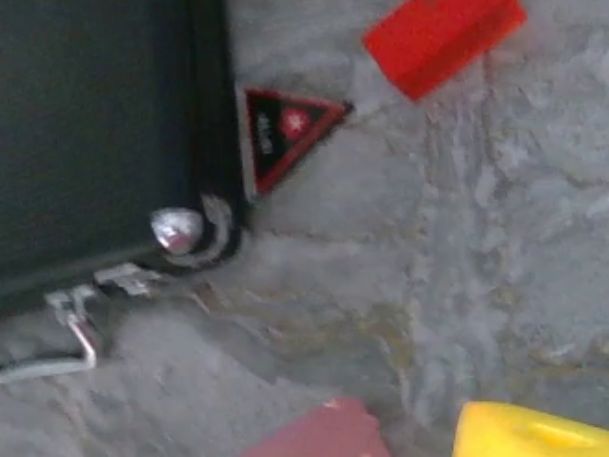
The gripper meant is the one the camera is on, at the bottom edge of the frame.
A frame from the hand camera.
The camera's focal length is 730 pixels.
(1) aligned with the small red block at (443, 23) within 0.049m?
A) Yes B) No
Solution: B) No
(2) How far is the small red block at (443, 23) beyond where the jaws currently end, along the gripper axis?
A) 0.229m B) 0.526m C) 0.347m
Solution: A) 0.229m
